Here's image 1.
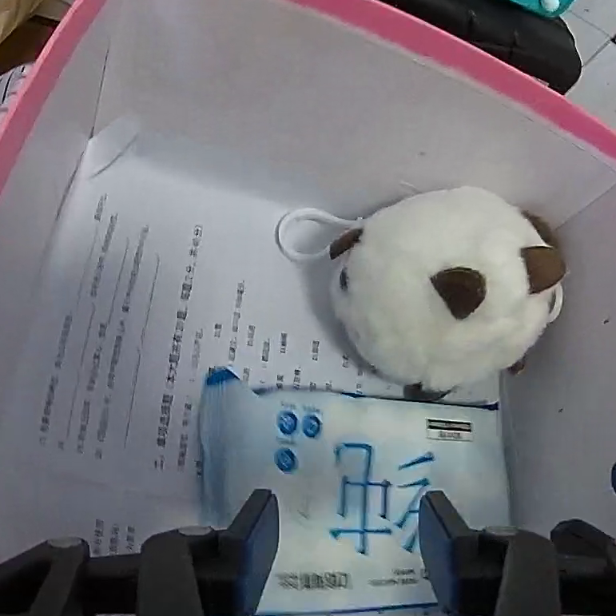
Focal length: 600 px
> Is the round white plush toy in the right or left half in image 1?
Right
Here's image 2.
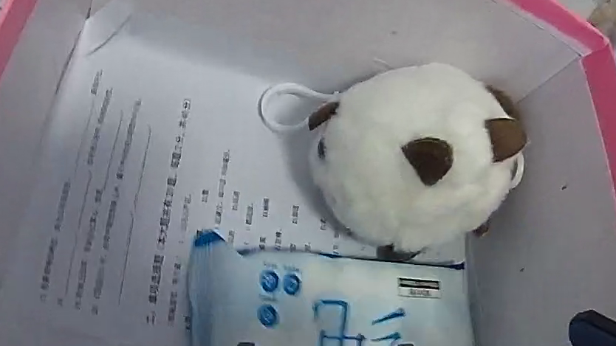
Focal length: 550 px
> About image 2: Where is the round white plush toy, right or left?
Right
